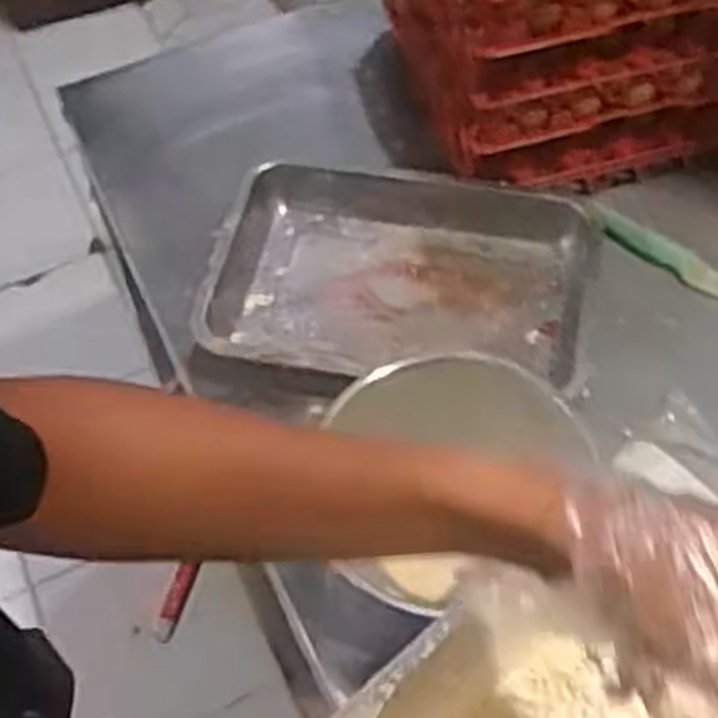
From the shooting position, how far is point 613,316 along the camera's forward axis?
0.848 m

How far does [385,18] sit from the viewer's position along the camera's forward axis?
1.037m

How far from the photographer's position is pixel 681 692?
1.270 feet

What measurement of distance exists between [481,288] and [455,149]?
0.118m

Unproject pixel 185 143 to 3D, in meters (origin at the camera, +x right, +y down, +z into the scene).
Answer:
(-0.171, -0.214, 1.025)

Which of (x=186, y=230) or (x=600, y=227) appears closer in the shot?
(x=600, y=227)

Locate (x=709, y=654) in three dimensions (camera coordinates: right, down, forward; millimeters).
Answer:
(126, 105, 380)

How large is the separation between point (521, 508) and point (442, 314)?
0.483 metres

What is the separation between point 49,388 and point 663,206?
63.1 centimetres

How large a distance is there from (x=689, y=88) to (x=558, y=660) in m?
0.461

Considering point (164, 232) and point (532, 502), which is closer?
point (532, 502)

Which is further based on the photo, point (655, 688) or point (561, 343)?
point (561, 343)

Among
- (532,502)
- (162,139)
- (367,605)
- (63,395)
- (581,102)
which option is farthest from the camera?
(162,139)

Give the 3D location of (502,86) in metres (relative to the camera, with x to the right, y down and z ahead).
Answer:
(0.110, -0.209, 0.786)

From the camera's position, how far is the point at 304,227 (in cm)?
90.6

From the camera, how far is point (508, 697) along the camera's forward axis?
0.664 m

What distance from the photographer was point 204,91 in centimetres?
102.2

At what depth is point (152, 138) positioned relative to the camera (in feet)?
3.390

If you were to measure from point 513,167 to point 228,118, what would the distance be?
1.009ft

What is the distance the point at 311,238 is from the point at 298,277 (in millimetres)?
40

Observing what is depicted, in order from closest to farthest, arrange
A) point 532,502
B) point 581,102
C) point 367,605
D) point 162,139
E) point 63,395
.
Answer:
point 532,502 → point 63,395 → point 367,605 → point 581,102 → point 162,139

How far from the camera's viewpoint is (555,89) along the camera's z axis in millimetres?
801

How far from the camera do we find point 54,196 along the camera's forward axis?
2.059 metres
